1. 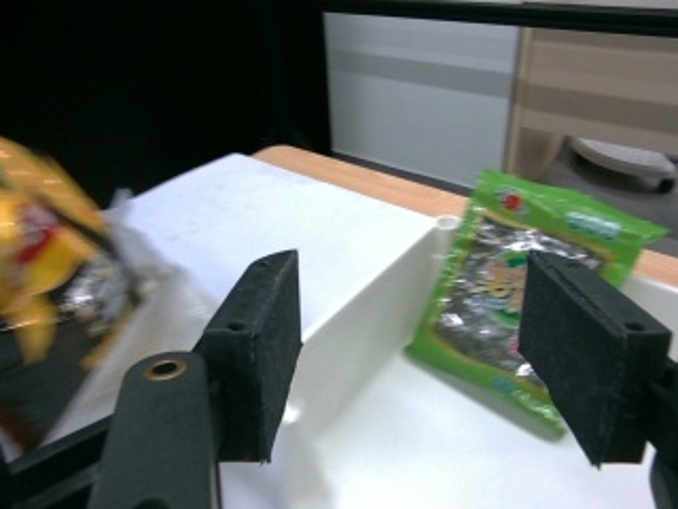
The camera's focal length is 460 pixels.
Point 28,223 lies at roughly 0.20 meters from the camera.
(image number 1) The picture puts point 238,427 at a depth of 0.07 meters.
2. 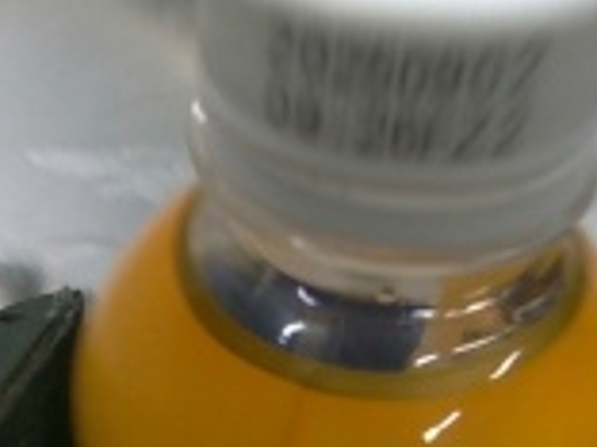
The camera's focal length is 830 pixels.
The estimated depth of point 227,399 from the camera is 0.07 meters.
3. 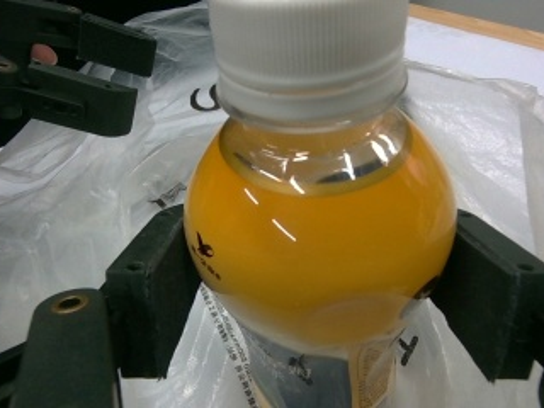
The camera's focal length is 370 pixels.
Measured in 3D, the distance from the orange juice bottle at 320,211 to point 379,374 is 0.05 meters.
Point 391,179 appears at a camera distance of 0.07 meters.
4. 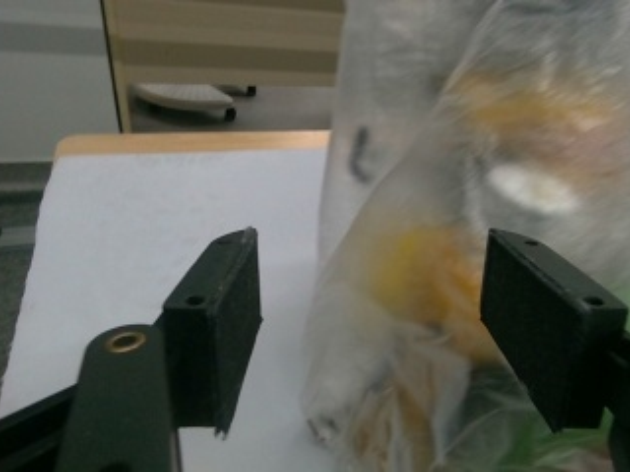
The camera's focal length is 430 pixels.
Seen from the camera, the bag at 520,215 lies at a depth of 0.14 meters.
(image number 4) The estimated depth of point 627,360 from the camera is 0.07 meters.
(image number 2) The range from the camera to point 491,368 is 0.07 meters.
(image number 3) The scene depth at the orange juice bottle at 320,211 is 0.06 meters.
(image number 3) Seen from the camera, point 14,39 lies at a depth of 0.19 meters.
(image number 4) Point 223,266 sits 0.08 meters from the camera.
